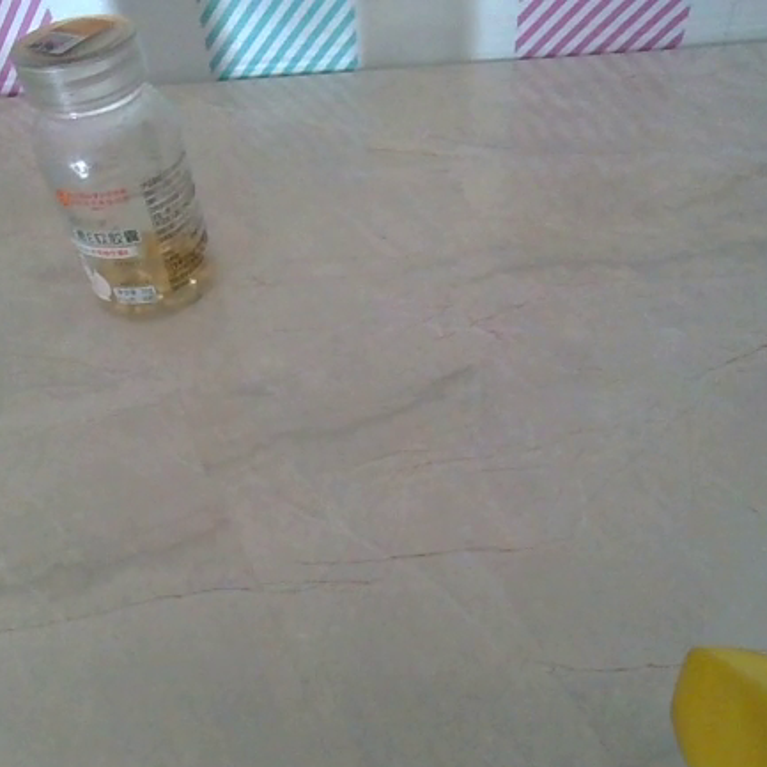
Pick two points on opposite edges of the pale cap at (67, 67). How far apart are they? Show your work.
Physical span ≈ 3.6 cm
Edge pixels: (22, 79), (137, 49)
Span in pixels = sqrt((137 - 22)^2 + (79 - 49)^2) = 119 px
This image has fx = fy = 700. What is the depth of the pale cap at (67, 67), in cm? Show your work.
Distance from the camera = focal length * physical span / span in pixels = 700 * 3.6 / 119 = 21.2 cm
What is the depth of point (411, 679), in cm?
16.9
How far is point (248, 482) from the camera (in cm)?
21.4
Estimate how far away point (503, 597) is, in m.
0.18
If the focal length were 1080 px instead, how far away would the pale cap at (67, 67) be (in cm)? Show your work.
Distance from the camera = focal length * physical span / span in pixels = 1080 * 3.6 / 119 = 32.7 cm
